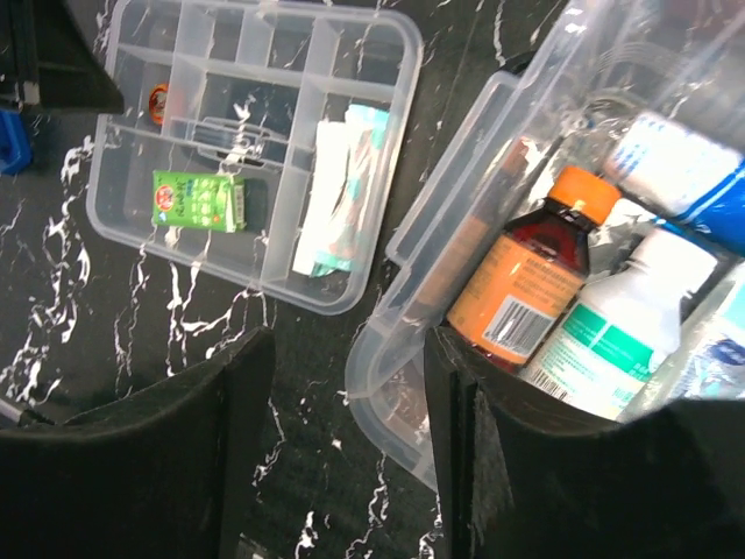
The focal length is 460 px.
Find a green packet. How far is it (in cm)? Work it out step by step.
Pixel: (198, 200)
Opposite edges: (154, 198), (244, 205)
Apparent size = √((244 − 154)² + (205 − 198)²) = 90 px
Physical size ≈ 5.7 cm
Depth = focal length × physical size / apparent size = 460 × 5.7 / 90 = 29.1 cm
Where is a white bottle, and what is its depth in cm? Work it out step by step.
Pixel: (619, 331)
Opposite edges: (582, 291), (669, 354)
Apparent size = √((669 − 582)² + (354 − 291)²) = 107 px
Physical size ≈ 4.3 cm
Depth = focal length × physical size / apparent size = 460 × 4.3 / 107 = 18.5 cm
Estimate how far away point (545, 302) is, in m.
0.198
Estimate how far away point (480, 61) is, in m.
0.239
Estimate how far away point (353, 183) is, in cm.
26.0
